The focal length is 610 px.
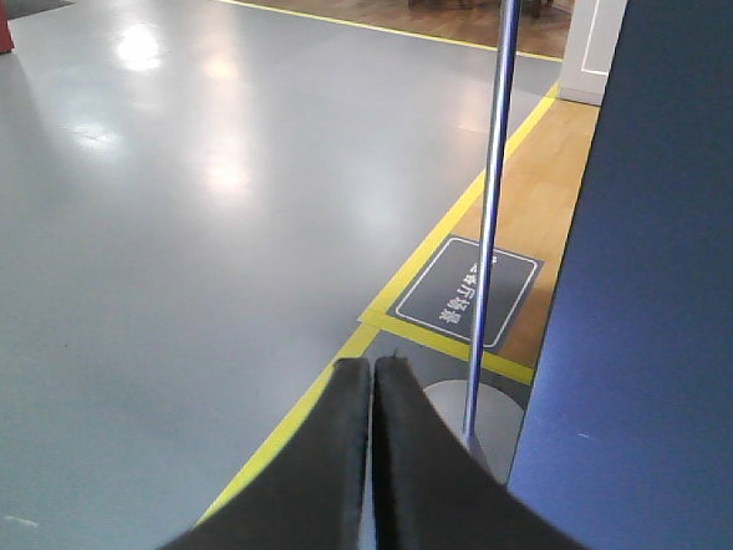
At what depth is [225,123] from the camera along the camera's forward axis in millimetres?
2617

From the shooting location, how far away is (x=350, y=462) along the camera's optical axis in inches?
3.17

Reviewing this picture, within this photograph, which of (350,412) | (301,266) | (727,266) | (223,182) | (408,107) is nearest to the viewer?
(350,412)

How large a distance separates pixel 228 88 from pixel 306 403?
2.047 m

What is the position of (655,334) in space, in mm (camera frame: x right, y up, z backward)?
(260, -53, -552)

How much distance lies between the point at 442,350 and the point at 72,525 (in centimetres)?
83.6

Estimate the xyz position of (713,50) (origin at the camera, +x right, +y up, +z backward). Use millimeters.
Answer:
(240, 155, -416)

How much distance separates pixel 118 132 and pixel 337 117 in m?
0.907

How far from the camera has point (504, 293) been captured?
5.469 feet

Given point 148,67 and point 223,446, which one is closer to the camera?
point 223,446

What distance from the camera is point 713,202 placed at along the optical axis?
47.0 cm

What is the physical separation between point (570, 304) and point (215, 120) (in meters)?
2.339

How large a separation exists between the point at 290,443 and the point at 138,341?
1545 mm

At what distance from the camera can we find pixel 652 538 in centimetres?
68.9

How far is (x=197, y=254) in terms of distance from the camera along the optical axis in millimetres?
1824

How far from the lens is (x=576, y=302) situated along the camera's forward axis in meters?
0.568

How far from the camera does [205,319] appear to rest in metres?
1.591

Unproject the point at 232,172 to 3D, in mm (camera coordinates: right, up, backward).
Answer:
(-489, 378, -2248)

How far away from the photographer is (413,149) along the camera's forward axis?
238.5cm

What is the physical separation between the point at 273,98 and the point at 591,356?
250.3cm

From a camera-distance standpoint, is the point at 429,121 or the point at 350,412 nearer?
the point at 350,412

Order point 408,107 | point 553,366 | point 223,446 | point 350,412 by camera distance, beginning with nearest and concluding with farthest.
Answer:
point 350,412 < point 553,366 < point 223,446 < point 408,107

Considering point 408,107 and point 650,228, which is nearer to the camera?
point 650,228
